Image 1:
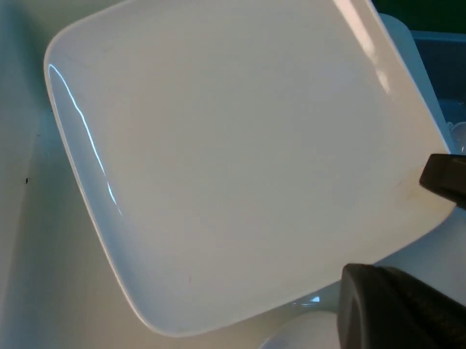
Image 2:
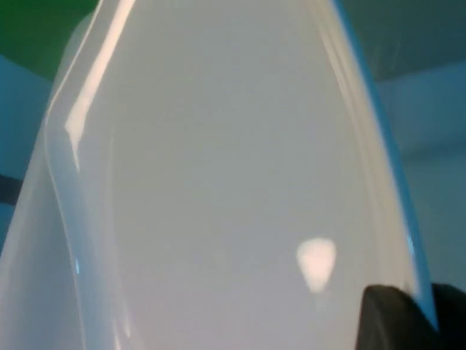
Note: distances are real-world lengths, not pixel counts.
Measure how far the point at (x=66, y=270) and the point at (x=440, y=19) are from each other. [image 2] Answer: 311 mm
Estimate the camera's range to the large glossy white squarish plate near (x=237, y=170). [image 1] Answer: 312 mm
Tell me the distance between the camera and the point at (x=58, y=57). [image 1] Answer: 315 mm
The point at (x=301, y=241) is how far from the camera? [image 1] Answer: 302 mm
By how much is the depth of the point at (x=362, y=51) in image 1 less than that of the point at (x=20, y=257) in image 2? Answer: 57 mm
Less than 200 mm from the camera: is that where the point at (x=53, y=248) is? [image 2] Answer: no
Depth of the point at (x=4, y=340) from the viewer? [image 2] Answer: 375 mm
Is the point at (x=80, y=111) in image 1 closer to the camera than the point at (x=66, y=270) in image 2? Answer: yes
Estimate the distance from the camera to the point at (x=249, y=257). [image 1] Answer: 298 mm
